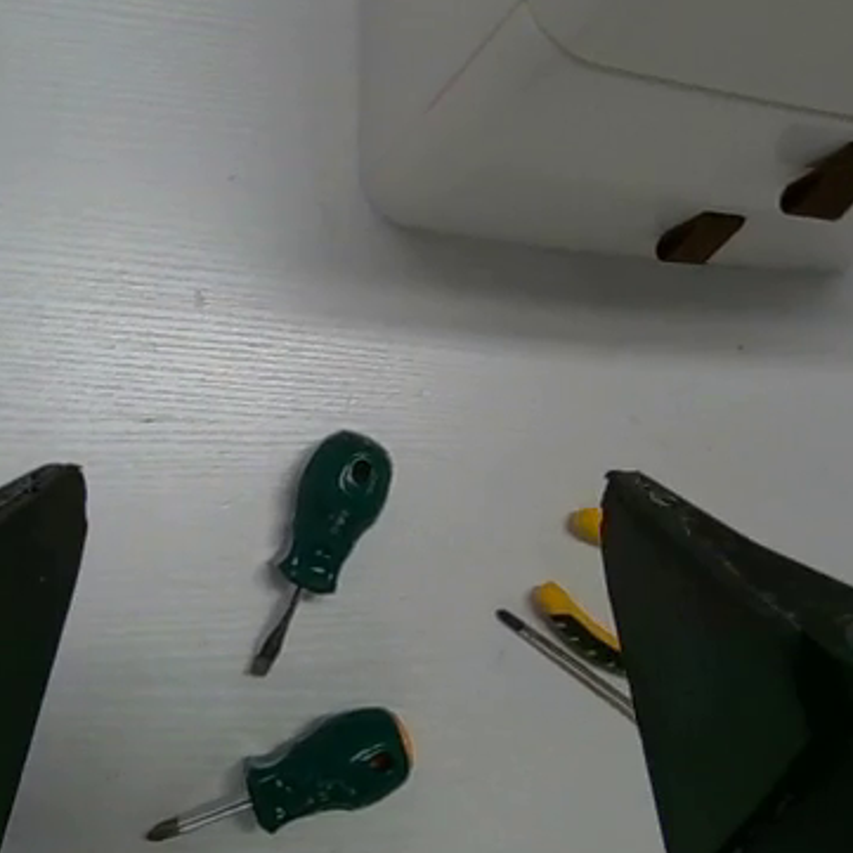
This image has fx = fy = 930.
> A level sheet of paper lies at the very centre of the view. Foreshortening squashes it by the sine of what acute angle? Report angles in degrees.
68
